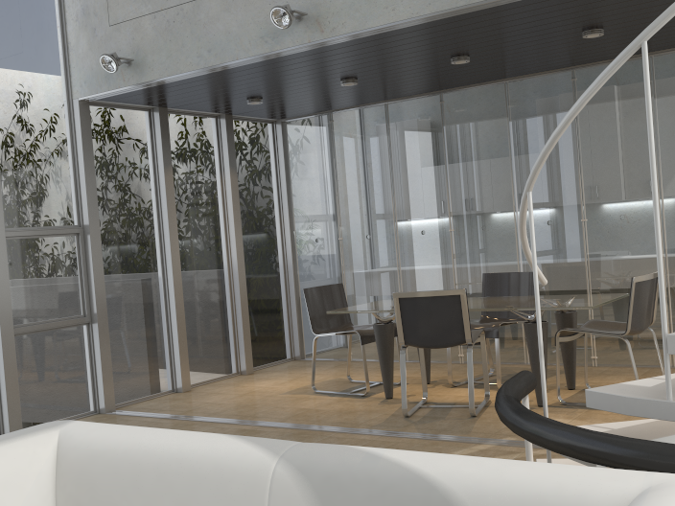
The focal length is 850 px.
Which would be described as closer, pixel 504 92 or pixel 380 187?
pixel 504 92

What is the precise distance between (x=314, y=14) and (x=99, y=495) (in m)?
3.78

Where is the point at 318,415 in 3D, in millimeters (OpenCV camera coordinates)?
(-143, 1246, 6525)

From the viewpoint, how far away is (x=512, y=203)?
8.02 meters

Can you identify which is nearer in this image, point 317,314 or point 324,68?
point 324,68

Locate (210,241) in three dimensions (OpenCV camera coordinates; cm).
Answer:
(-129, -11, 863)

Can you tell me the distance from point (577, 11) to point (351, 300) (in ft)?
14.3

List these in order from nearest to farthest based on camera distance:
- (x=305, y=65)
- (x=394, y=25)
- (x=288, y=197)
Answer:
(x=394, y=25) < (x=305, y=65) < (x=288, y=197)

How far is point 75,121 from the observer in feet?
23.9

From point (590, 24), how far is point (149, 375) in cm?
485

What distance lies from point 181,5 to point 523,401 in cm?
425

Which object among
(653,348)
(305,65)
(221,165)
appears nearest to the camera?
(305,65)

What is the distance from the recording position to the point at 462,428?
18.7 ft

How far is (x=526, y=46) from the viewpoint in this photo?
21.3 feet

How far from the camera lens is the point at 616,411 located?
2656 millimetres

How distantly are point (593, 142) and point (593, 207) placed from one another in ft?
1.89

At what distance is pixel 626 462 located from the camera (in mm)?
2462

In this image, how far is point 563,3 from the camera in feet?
17.3

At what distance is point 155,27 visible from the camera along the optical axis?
6669 millimetres

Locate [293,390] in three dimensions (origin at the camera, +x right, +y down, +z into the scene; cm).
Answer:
(-39, 124, 769)

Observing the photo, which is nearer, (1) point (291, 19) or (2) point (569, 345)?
(1) point (291, 19)

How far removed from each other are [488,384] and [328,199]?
10.9ft

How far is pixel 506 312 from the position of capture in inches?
292
